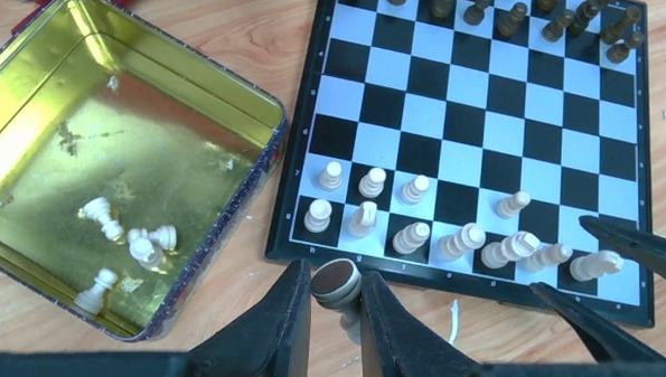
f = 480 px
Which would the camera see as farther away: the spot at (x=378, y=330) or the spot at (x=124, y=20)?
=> the spot at (x=124, y=20)
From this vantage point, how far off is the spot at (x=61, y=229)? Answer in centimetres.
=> roughly 31.6 cm
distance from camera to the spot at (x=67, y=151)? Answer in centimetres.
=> roughly 33.2 cm
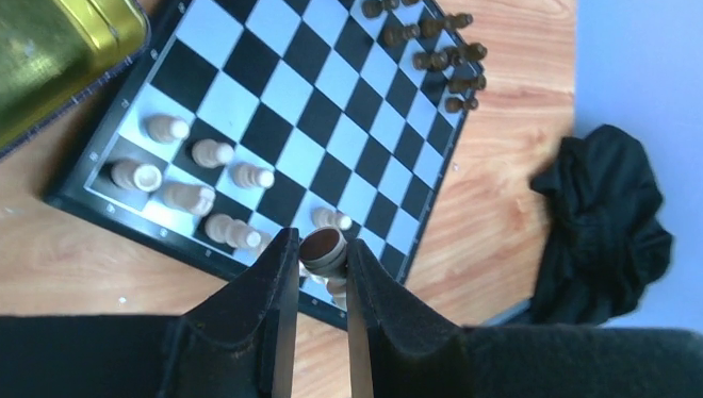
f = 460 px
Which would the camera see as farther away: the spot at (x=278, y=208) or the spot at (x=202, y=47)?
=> the spot at (x=278, y=208)
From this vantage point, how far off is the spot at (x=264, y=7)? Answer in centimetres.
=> roughly 28.2 cm
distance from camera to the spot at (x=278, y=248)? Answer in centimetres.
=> roughly 12.3 cm
